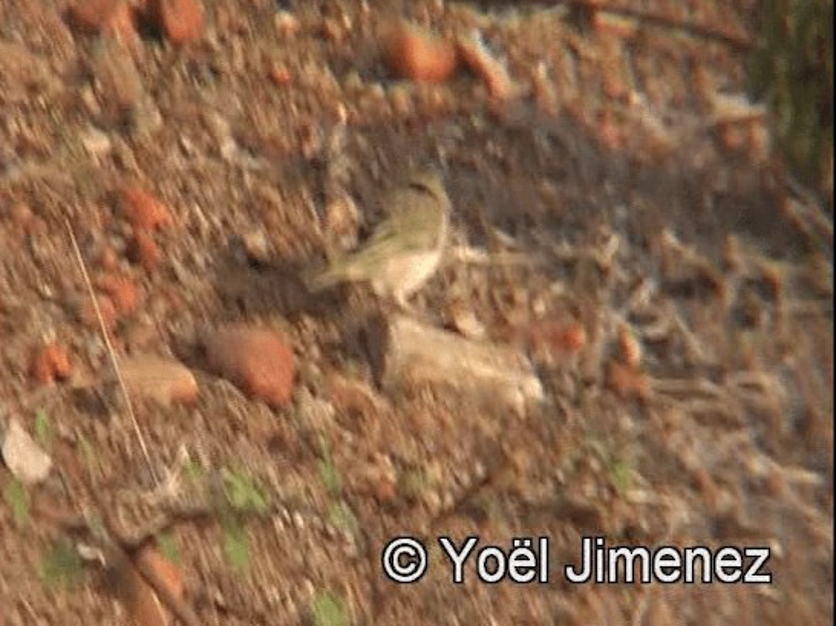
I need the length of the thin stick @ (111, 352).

19 centimeters.

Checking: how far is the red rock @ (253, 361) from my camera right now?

154 centimeters.

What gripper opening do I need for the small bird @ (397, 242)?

5 centimeters.

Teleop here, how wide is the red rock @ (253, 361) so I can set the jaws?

4 centimeters.

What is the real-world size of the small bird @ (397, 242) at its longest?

11 centimeters.

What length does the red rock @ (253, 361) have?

7 centimeters.

